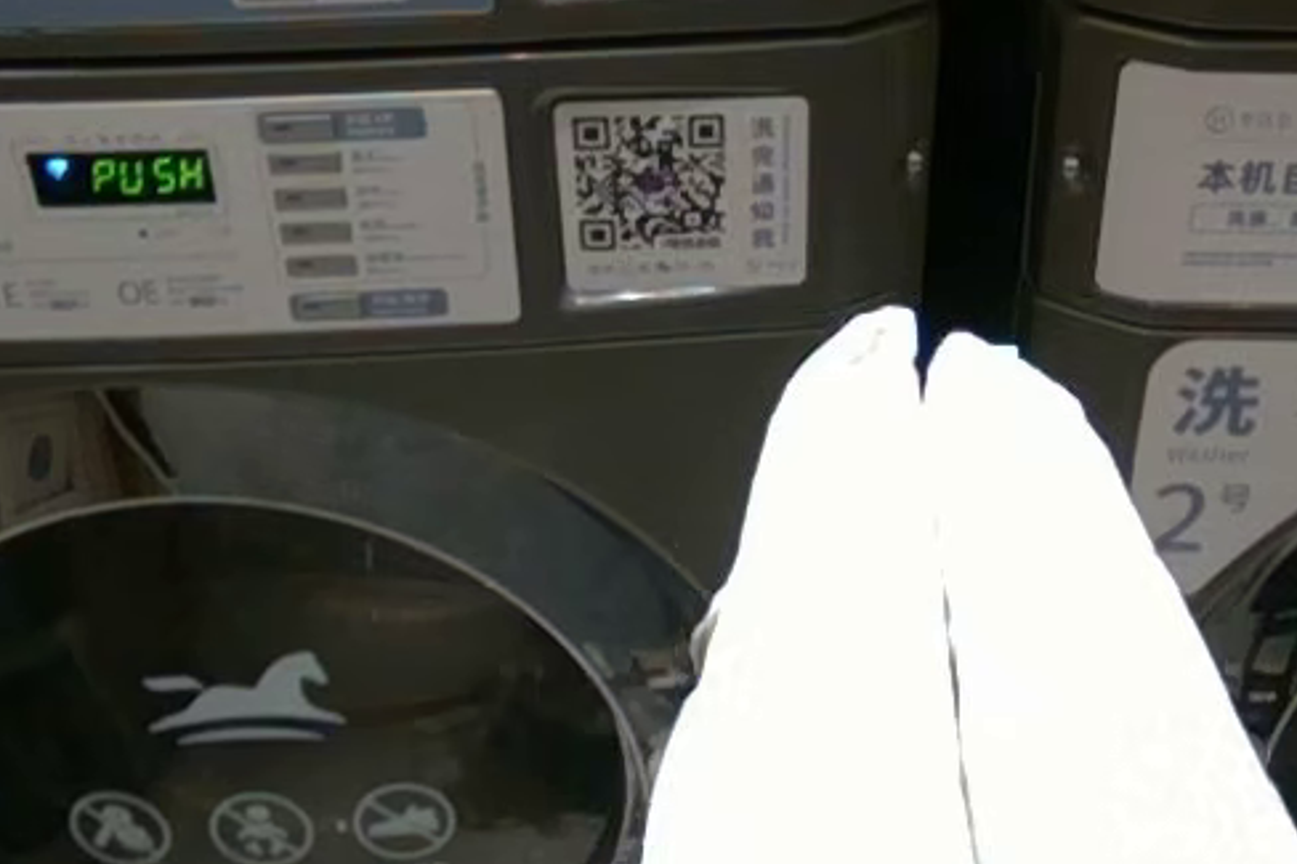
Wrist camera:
[request] Find the depth of the QR sticker @ (x=684, y=168). Give it in inches. Reply in plain English.
[reply] The z-distance from the camera to the QR sticker @ (x=684, y=168) is 27.7 inches.
[request] For a two-finger grasp, how wide is the QR sticker @ (x=684, y=168)? Give it in inches. Reply in plain English.
[reply] Side to side, the width of the QR sticker @ (x=684, y=168) is about 3.9 inches.
